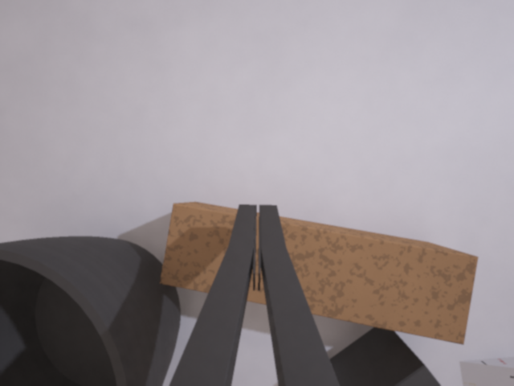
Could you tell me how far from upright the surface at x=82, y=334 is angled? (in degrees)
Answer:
90 degrees.
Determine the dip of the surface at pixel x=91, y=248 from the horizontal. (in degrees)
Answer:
85 degrees.
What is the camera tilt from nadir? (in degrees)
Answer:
4 degrees.
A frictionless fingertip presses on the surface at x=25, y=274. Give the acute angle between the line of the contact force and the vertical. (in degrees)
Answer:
78 degrees.
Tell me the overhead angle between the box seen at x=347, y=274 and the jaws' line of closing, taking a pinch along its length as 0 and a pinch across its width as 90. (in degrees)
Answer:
8 degrees.
